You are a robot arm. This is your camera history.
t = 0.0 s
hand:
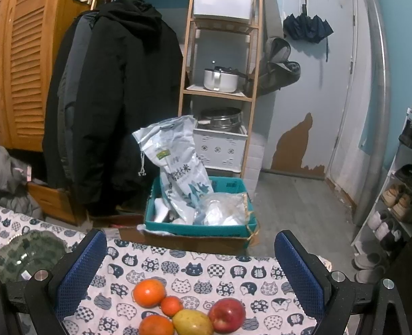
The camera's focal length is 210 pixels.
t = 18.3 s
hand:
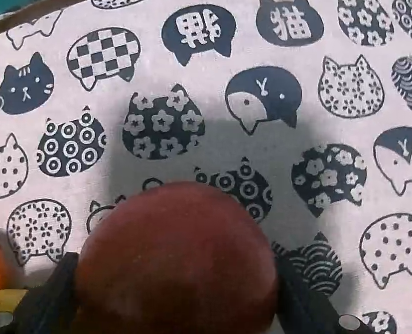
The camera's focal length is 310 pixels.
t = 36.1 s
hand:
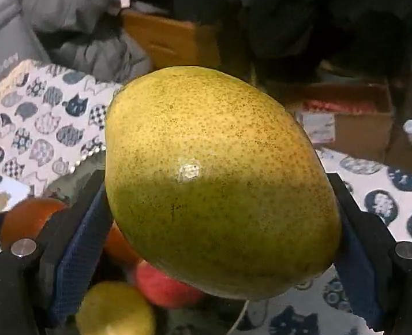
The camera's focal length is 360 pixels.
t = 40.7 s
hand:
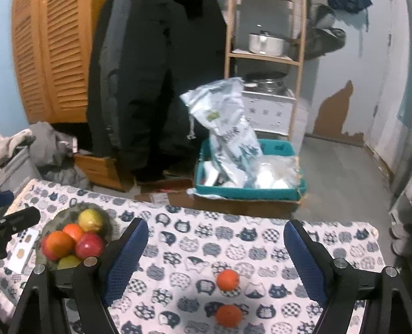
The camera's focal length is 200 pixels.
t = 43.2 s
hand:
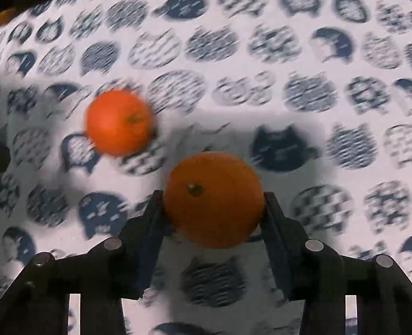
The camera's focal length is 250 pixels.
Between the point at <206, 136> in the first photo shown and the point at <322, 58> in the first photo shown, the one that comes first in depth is the point at <206, 136> in the first photo shown.
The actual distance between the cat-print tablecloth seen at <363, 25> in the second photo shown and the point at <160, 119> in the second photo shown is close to 13 cm.
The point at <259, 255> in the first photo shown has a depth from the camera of 96 cm.
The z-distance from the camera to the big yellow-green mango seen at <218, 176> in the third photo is 8 cm.
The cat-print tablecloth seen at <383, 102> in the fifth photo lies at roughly 16 cm from the camera.
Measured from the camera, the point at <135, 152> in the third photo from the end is 9 cm away.
